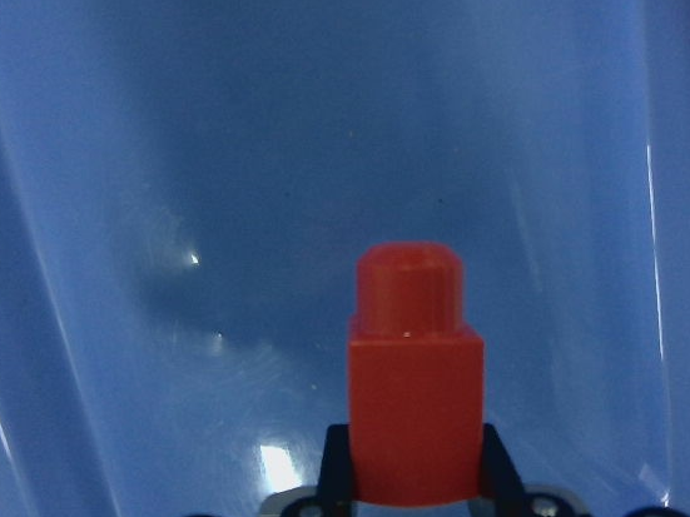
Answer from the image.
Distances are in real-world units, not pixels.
How far apart, point to point, are pixel [83, 165] and pixel [167, 81]?

3.8 cm

Point to the block, then give the depth in centimeters.

[411, 374], 14.0 cm

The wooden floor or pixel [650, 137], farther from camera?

not found

Find the tray floor. Give the pixel, then the depth in centimeters.

[274, 135], 19.6 cm

What is the distance between the camera and pixel [646, 54]?

20.3 cm

